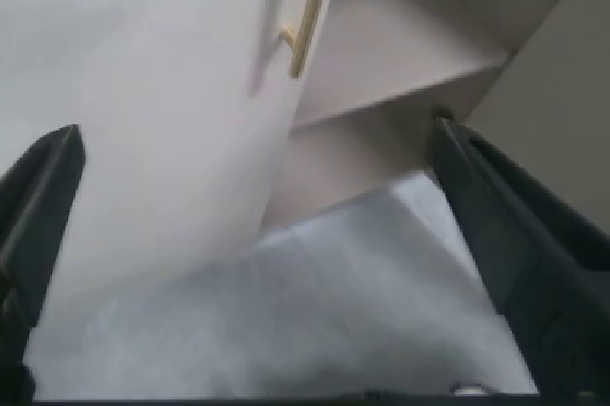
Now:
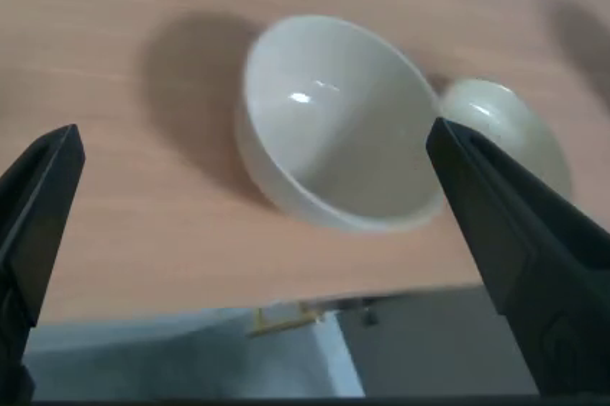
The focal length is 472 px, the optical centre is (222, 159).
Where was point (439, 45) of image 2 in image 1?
out of view
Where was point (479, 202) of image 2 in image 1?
on the gripper
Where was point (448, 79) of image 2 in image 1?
out of view
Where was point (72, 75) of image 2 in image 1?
out of view
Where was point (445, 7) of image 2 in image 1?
out of view
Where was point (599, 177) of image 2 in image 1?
out of view
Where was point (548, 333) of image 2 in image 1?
on the gripper
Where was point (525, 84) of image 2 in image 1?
out of view
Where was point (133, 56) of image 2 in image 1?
out of view
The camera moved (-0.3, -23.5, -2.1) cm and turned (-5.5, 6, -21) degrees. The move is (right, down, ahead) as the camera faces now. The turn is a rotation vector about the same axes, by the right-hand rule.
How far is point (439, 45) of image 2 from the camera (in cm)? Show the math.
Match in image 1: out of view, so can't triangulate
Depth ≈ 43.9 cm
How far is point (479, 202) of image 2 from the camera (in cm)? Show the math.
Match in image 1: it moves with the camera, so can't triangulate
Depth ≈ 10.8 cm
